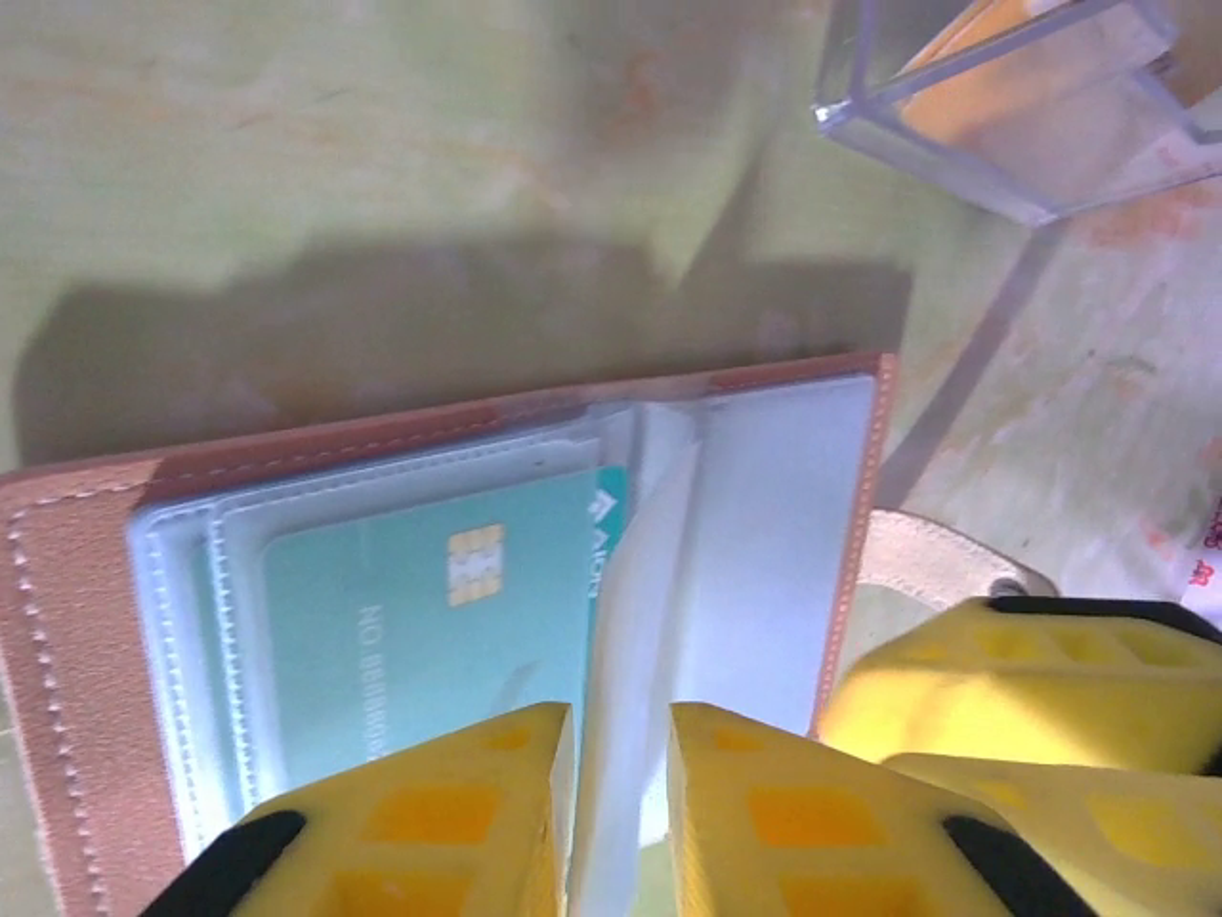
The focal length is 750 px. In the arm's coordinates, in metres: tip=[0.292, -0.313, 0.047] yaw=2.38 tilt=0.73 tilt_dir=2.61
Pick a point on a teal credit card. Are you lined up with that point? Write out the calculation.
Teal credit card: pixel (421, 631)
Where the gripper would land if lowered vertically: (518, 616)
Gap right in the picture ≈ -0.015 m
Gap up in the picture ≈ 0.003 m
Picture right, in the arm's axes = (cos(yaw), sin(yaw)) = (cos(2.38), sin(2.38)) = (-0.724, 0.690)
Picture up, in the arm's axes = (-sin(yaw), cos(yaw)) = (-0.690, -0.724)
Move = gap right × picture right + gap up × picture up = -0.015 × (-0.724, 0.690) + 0.003 × (-0.690, -0.724) = (0.009, -0.013) m
Goal = tip + move = (0.292, -0.313) + (0.009, -0.013) = (0.301, -0.326) m
Length of the move = √(0.009² + (-0.013)²) = 0.016 m
Lined up (within 0.02 m)? 0.016 < 0.02, so yes
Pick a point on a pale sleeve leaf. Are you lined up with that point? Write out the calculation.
Pale sleeve leaf: pixel (640, 554)
Where the gripper would land if lowered vertically: (518, 616)
Gap right in the picture ≈ 0.027 m
Gap up in the picture ≈ 0.001 m
Picture right, in the arm's axes = (cos(yaw), sin(yaw)) = (cos(2.38), sin(2.38)) = (-0.724, 0.690)
Picture up, in the arm's axes = (-sin(yaw), cos(yaw)) = (-0.690, -0.724)
Move = gap right × picture right + gap up × picture up = 0.027 × (-0.724, 0.690) + 0.001 × (-0.690, -0.724) = (-0.020, 0.018) m
Goal = tip + move = (0.292, -0.313) + (-0.020, 0.018) = (0.272, -0.295) m
Length of the move = √((-0.020)² + 0.018²) = 0.027 m
Lined up (within 0.02 m)? 0.027 ≥ 0.02, so no
